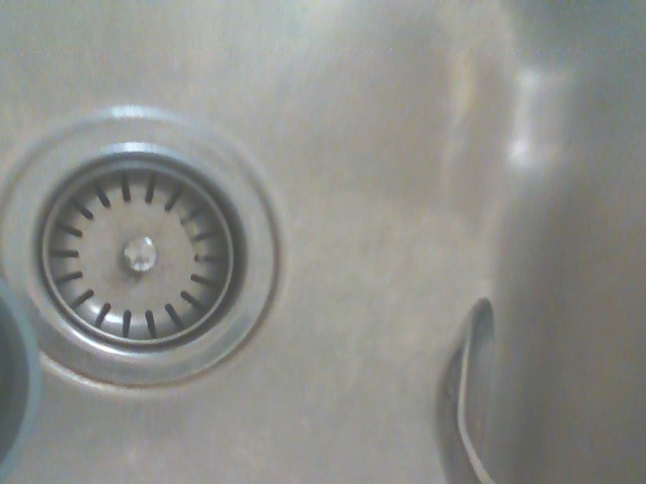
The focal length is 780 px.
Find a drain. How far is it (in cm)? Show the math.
Position in the image: (138, 253)
Opposite edges: (74, 126), (208, 366)
Span in pixels = sqrt((208 - 74)**2 + (366 - 126)**2) = 275 px
Actual span ~ 11.1 cm
Distance from the camera = focal length * actual span / span in pixels = 780 * 11.1 / 275 = 31.5 cm
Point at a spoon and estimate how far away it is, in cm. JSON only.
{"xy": [480, 343], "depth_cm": 36.3}
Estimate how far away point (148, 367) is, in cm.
32.0
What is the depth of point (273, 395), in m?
0.337
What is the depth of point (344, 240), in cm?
35.0
